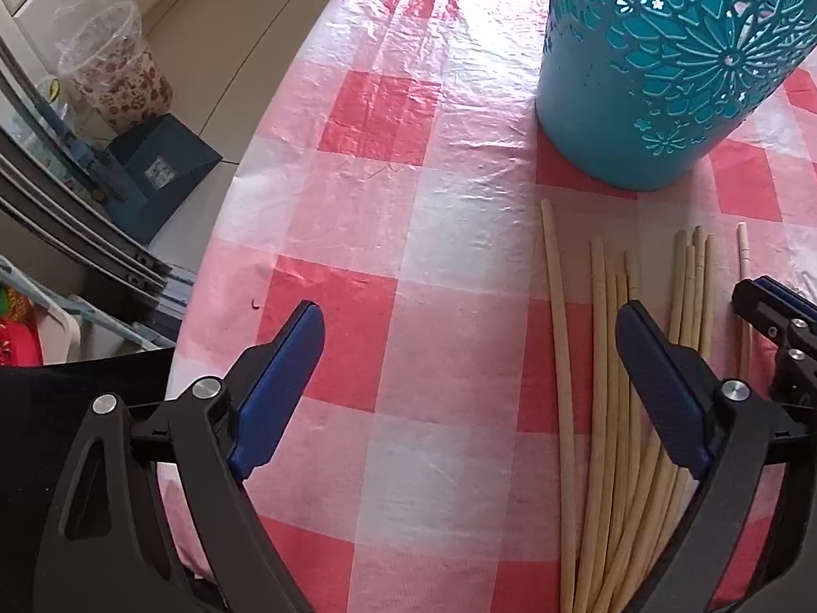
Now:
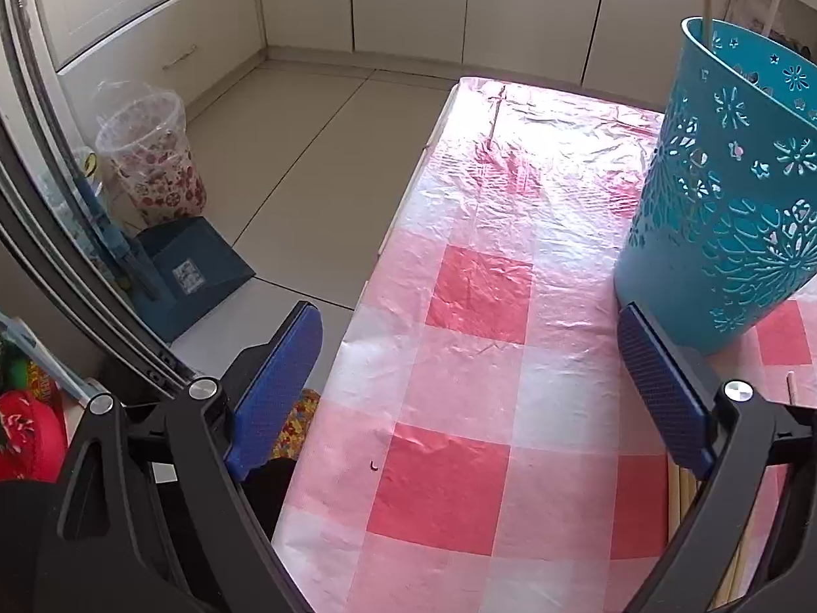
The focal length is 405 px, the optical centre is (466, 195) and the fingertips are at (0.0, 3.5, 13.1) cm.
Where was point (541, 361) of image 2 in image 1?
[441, 184]
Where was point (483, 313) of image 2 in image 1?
[380, 135]
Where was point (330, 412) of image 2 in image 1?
[216, 249]
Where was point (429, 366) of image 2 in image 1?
[316, 193]
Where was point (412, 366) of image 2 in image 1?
[299, 194]
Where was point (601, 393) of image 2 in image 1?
[510, 222]
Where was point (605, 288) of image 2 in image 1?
[524, 107]
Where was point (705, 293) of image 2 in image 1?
[622, 98]
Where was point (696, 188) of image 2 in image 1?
out of view
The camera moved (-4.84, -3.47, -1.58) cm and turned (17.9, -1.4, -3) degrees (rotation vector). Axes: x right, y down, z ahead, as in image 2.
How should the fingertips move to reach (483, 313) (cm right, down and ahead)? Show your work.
In image 1: (380, 135)
Lens distortion: small
Without the rotation = (380, 135) rotated by (-17.9, 1.4, 3) degrees = (390, 258)
Disparity in x = 390 - 483 = -93 px
Pixels from centre = 390 - 466 = -76 px
Depth = (focal length * move right - pixels from centre * move ahead) / disparity = (405 * (-4.84) - (-76) * (-1.58)) / (-93) = (-1960.2 - 120.08) / (-93) = -2080.28 / (-93) = 22.4 cm
Right of the camera ≈ 1.0 cm
Down from the camera ≈ 6.7 cm
From the fingertips = (right, down, depth) - fingertips = (1.0, 6.7, 22.4) - (0.0, 3.5, 13.1) = (1.0, 3.2, 9.3) cm
Between the fingers? no
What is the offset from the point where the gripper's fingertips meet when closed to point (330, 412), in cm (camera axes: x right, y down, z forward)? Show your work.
In image 1: (216, 249)
Lens distortion: too large to triangulate
Depth by eye ≈ 16.3 cm
Right of the camera ≈ -6.4 cm
Down from the camera ≈ 10.2 cm
From the fingertips = (right, down, depth) - fingertips = (-6.4, 10.2, 16.3) - (0.0, 3.5, 13.1) = (-6.4, 6.7, 3.2) cm
Between the fingers? no
